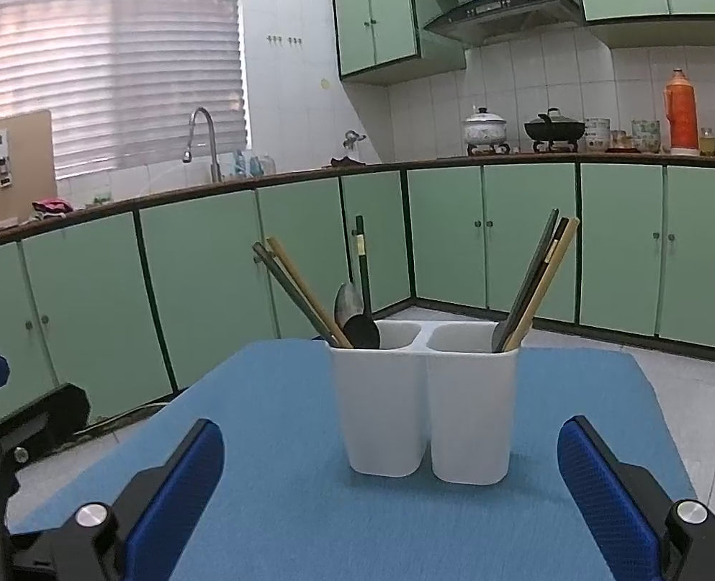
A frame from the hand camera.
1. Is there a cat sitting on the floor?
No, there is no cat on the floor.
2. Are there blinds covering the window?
Yes, there are.
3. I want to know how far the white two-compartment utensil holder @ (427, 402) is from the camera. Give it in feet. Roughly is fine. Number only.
1
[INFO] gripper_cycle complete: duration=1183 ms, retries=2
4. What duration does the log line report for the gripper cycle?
The log line reports a duration of 1183 ms.
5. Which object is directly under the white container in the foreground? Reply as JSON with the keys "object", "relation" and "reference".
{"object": "blue surface", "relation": "under", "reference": "white container"}
